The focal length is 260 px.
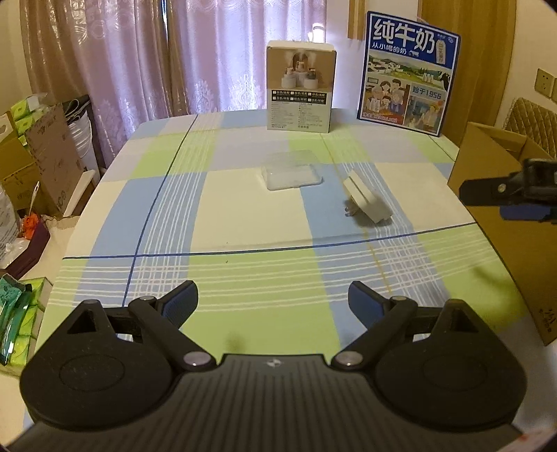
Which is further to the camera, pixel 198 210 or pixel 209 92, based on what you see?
pixel 209 92

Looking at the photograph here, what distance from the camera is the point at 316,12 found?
1039 mm

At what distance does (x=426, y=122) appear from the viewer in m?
0.52

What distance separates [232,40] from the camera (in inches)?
43.39

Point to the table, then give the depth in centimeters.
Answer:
[244, 226], 32.1 centimeters

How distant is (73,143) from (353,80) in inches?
53.21

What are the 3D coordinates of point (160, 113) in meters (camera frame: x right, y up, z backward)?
(-0.636, 0.602, -1.272)

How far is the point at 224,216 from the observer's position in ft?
1.09

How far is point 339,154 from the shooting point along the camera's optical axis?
0.45 metres

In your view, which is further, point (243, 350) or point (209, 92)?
point (209, 92)

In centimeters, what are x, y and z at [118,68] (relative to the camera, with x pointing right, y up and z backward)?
(-83.8, 82.2, -103.4)

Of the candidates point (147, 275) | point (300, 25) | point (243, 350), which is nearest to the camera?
point (243, 350)

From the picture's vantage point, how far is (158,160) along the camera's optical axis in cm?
43.7

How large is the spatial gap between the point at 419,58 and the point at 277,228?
50.2cm

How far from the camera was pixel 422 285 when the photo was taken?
249 mm

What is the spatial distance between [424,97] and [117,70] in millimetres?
1423

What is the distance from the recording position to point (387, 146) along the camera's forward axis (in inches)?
18.95

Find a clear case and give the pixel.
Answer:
(292, 169)

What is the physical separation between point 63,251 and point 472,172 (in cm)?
102.8
